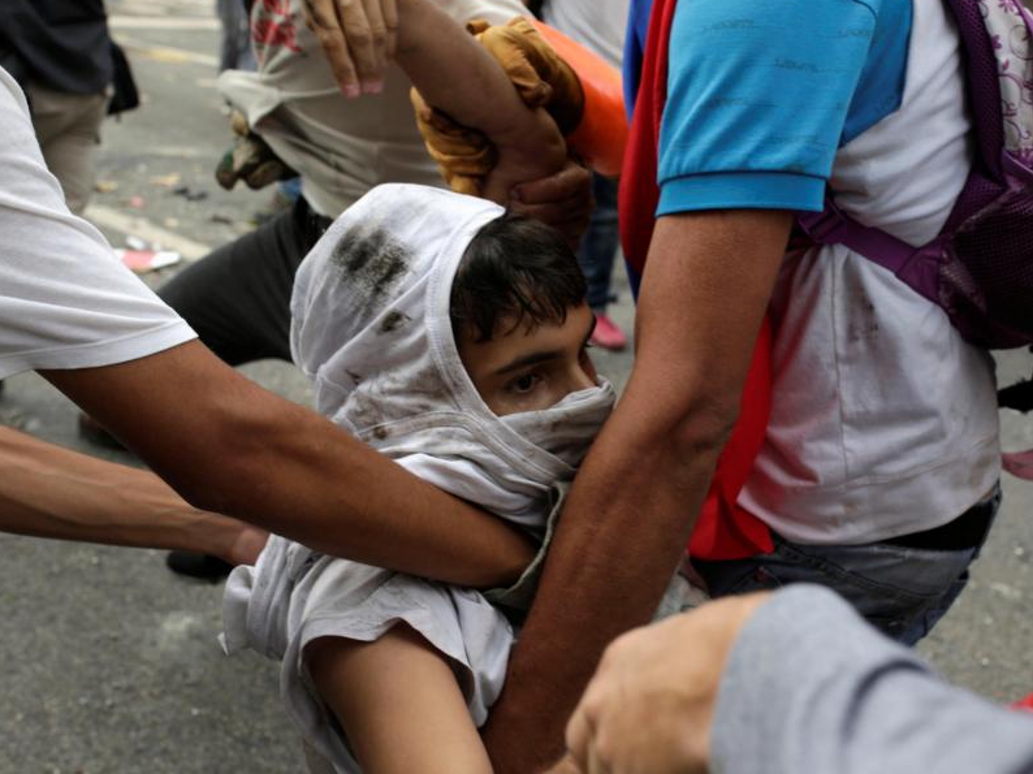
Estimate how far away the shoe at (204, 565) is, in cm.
294.3
